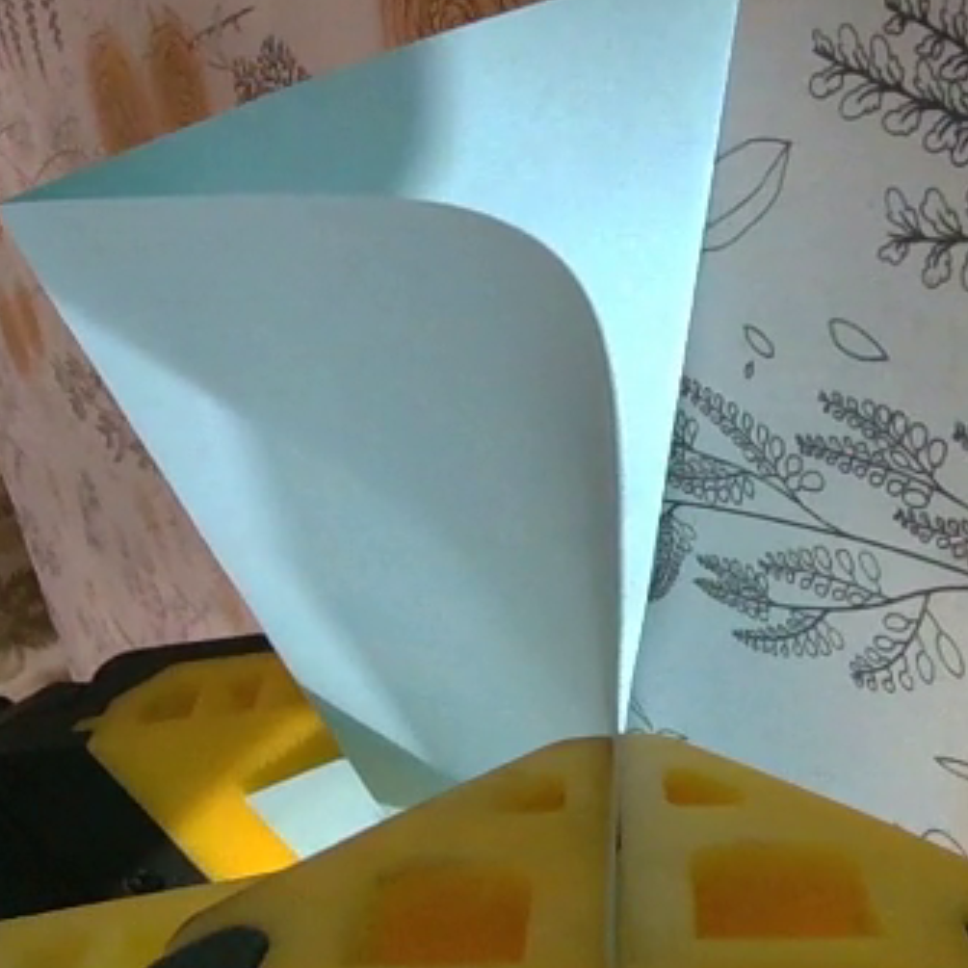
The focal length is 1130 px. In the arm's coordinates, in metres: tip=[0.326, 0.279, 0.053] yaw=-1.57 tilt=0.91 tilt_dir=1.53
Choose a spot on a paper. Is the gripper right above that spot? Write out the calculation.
Paper: at (420, 394)
Spot straight below the gripper: (910, 612)
Offset right in the picture ≈ -0.034 m
Offset up in the picture ≈ 0.023 m
Picture right, in the arm's axes = (cos(yaw), sin(yaw)) = (cos(-1.57), sin(-1.57)) = (0.001, -1.000)
Picture up, in the arm's axes = (-sin(yaw), cos(yaw)) = (1.000, 0.001)
Move = offset right × picture right + offset up × picture up = -0.034 × (0.001, -1.000) + 0.023 × (1.000, 0.001) = (0.023, 0.034) m
New position = tip + move = (0.326, 0.279) + (0.023, 0.034) = (0.349, 0.313) m
Length of the move = √(0.023² + 0.034²) = 0.041 m
Lined up (within 0.02 m)? 0.041 ≥ 0.02, so no
